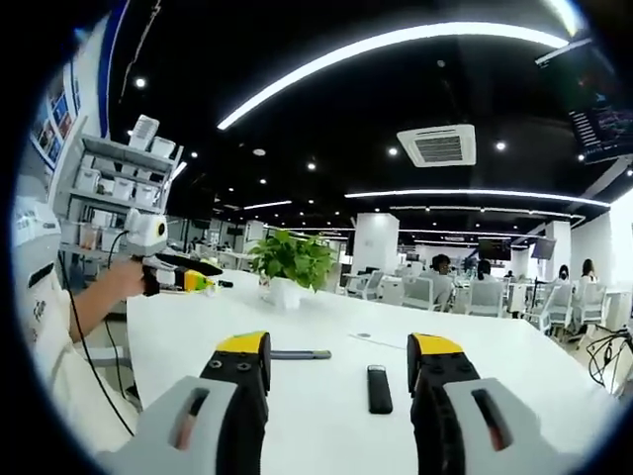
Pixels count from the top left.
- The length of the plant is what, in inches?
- 14.5 inches
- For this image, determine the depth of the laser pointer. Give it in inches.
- 15.8 inches
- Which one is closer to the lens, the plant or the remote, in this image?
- the remote
